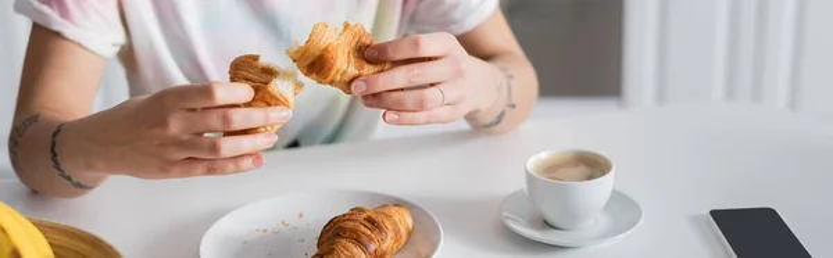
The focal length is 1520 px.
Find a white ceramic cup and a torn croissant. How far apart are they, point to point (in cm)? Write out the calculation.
White ceramic cup: pixel (569, 192), depth ≈ 149.0 cm
Torn croissant: pixel (335, 56), depth ≈ 147.4 cm
Offset in the image plane ≈ 26.5 cm
Depth offset = 149.0 − 147.4 = 1.6 cm
Straight-line distance = √(offset in the image plane² + depth offset²) = √(26.5² + 1.6²) = 26.5 cm
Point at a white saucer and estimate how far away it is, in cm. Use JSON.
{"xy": [596, 235], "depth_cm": 150.5}
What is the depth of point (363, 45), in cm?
152.1
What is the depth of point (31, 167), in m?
1.64
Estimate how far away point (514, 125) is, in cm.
183.1
